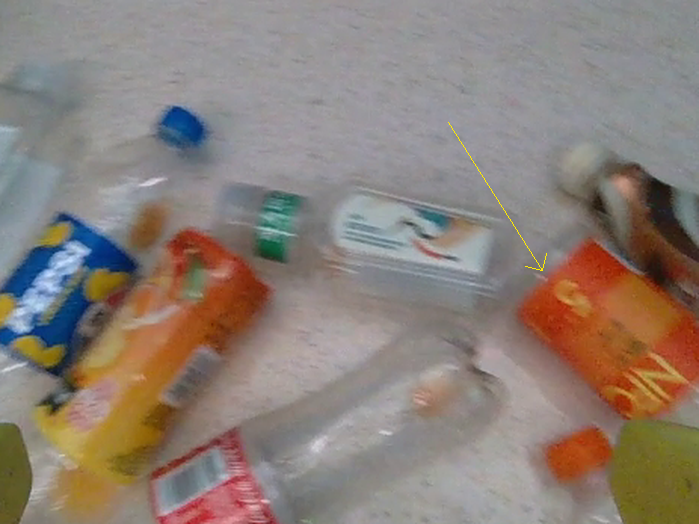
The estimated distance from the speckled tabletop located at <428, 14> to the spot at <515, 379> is 0.265 m.
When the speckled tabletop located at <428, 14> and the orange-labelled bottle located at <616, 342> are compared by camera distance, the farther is the speckled tabletop.
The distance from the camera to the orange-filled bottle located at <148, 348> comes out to 0.284 m.
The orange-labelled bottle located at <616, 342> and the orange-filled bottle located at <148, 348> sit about 0.218 m from each other.
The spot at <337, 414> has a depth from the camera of 0.275 m.
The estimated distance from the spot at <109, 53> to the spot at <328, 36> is 0.169 m.
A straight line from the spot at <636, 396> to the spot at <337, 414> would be 0.134 m long.
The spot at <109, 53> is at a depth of 0.434 m.
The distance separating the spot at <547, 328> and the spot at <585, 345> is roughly 0.018 m.
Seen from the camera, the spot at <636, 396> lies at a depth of 0.276 m.
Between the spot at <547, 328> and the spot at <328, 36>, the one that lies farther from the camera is the spot at <328, 36>.
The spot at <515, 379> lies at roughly 0.325 m from the camera.
